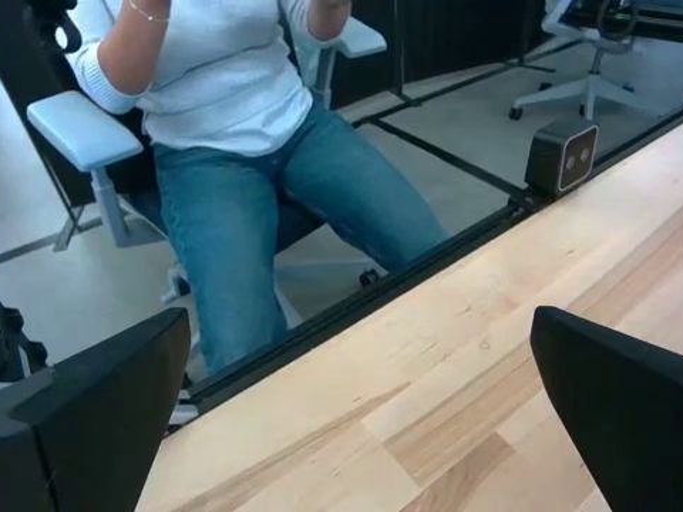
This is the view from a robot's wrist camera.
**Question:** How far is the surface at column 380, row 302 from me, looking through this camera?
**Answer:** 12 inches

**Question:** Compute the depth of the surface at column 588, row 309 in camera coordinates.
**Answer:** 11 inches

**Question:** Taking 30 inches as the threshold, is the surface at column 555, row 198 beyond it from the camera?
**Answer:** No

**Question:** nearer the camera? the surface at column 628, row 251 or the surface at column 86, row 410
**Answer:** The surface at column 86, row 410

**Question:** How far is the surface at column 572, row 326 to the surface at column 380, row 302?
**Answer:** 8 inches

**Question:** Which is at a greater distance from the camera, the surface at column 623, row 179 or the surface at column 572, row 326?
**Answer:** The surface at column 623, row 179

